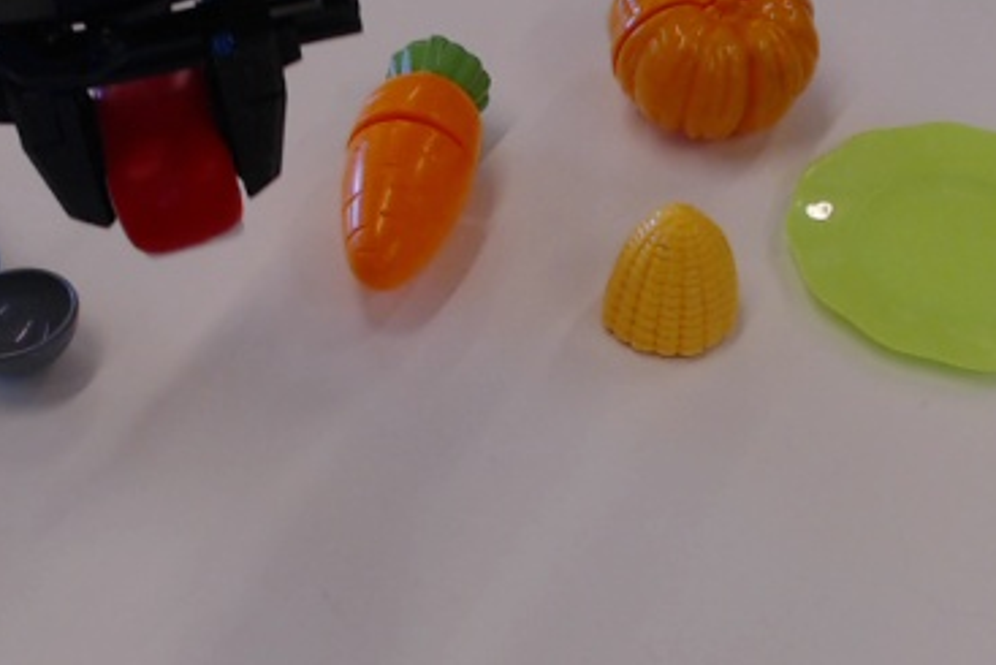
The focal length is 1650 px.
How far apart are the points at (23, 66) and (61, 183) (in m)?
0.033
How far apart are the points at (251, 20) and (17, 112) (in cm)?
5.6
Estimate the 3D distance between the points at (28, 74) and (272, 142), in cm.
6.0
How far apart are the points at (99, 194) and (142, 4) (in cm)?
5.8
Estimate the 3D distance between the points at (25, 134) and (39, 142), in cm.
0.4
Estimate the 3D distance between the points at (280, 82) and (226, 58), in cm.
1.5
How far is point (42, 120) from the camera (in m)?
0.371
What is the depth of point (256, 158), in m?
0.397
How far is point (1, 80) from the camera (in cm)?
36.4
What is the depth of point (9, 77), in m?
0.364
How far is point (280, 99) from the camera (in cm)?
38.1
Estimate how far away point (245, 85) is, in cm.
37.6
